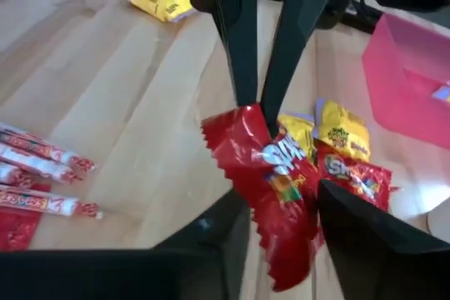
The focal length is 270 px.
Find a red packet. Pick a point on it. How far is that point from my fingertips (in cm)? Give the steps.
Where the fingertips would meet: pixel (291, 195), depth ~ 10.9 cm
Red packet: pixel (271, 172), depth ~ 8.7 cm
Ahead = object depth - fingertip depth = 8.7 - 10.9 = -2.2 cm
Right of the fingertips ~ -0.9 cm
Down from the fingertips ~ -1.1 cm
Distance = sqrt(ahead**2 + right**2 + down**2) = sqrt((-2.2)**2 + (-0.9)**2 + (-1.1)**2) = 2.6 cm
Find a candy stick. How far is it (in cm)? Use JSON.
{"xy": [27, 199], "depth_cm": 16.8}
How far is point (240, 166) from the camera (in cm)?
8.6
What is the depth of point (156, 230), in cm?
19.2
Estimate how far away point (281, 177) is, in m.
0.09
